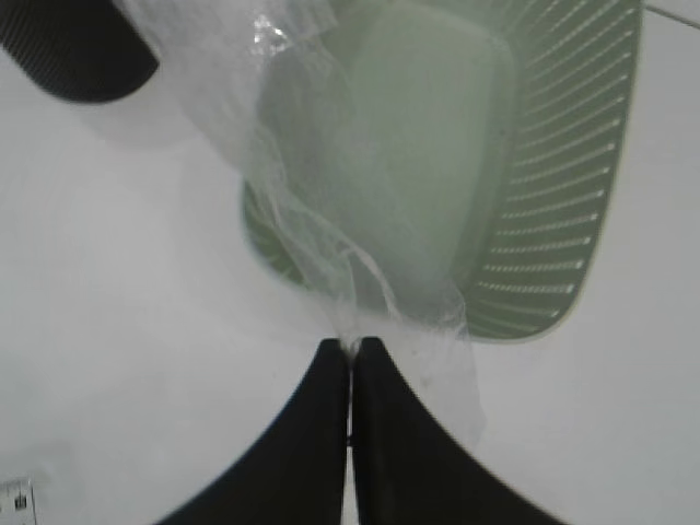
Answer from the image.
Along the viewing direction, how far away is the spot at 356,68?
31cm

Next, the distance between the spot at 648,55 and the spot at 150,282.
33cm

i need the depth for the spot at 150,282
28cm

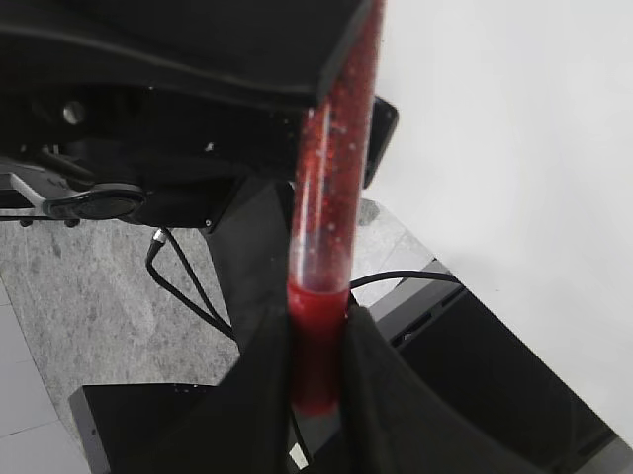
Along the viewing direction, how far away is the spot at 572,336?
33cm

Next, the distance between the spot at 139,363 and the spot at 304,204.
186cm

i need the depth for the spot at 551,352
34cm

